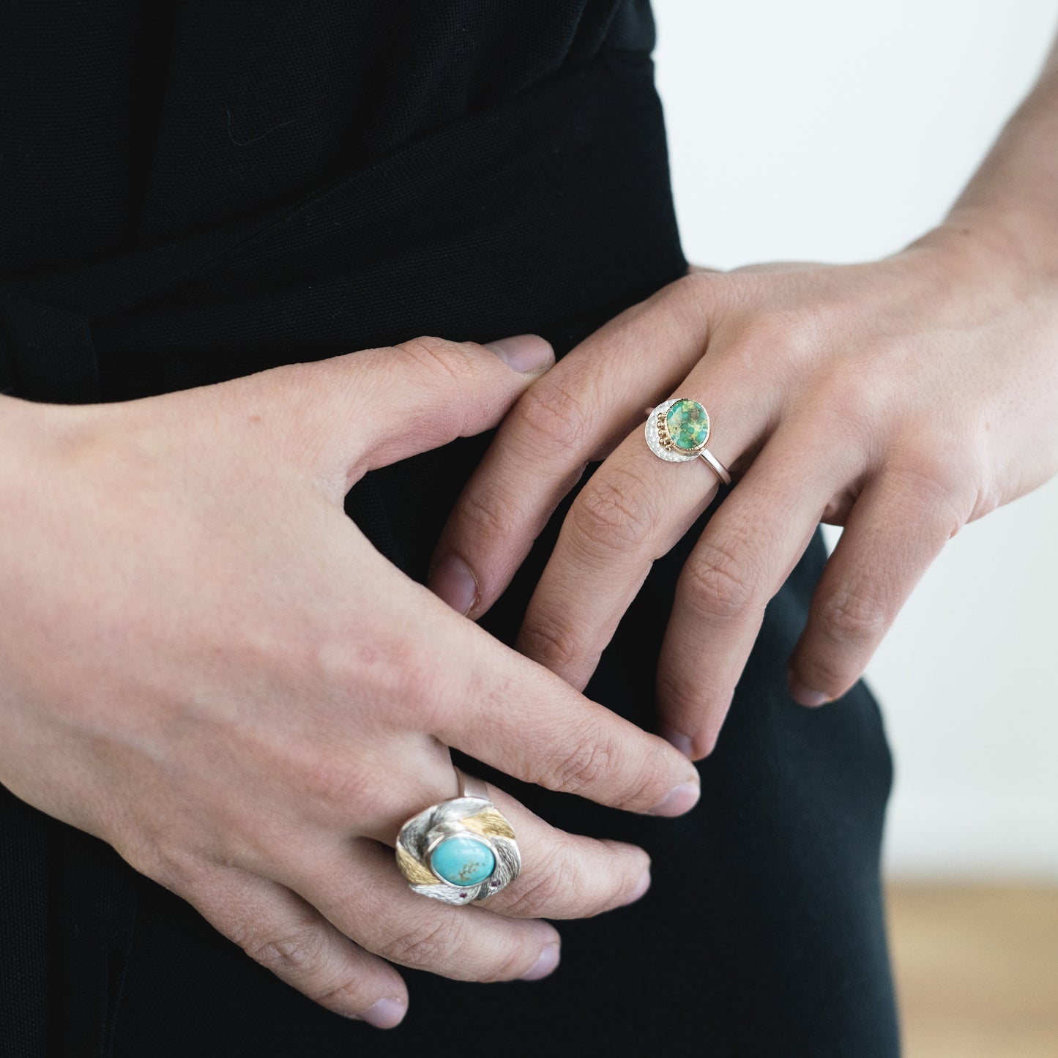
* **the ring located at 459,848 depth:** 26.5 centimetres
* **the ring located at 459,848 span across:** 2.1 centimetres
